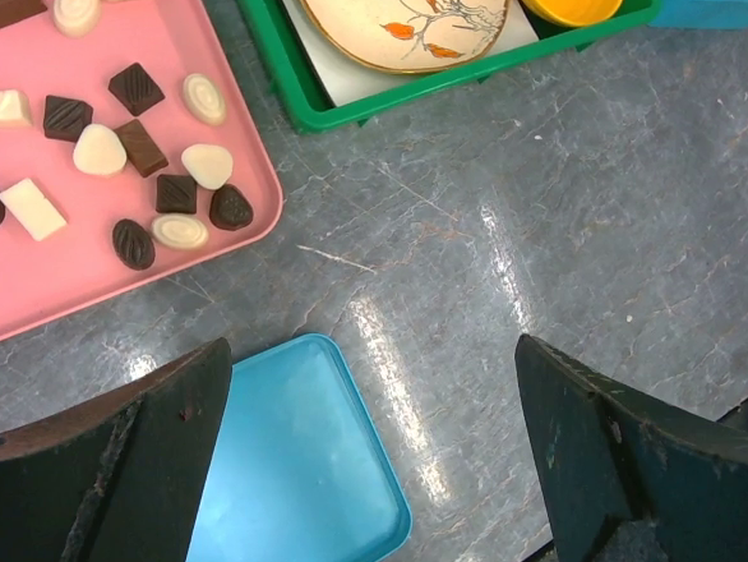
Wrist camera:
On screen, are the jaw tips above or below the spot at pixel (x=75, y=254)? below
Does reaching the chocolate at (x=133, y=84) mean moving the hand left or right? left
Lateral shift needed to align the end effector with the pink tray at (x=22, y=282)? 9.1 inches left
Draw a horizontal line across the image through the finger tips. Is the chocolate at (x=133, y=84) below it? no
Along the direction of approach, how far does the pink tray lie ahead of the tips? about 5.0 inches
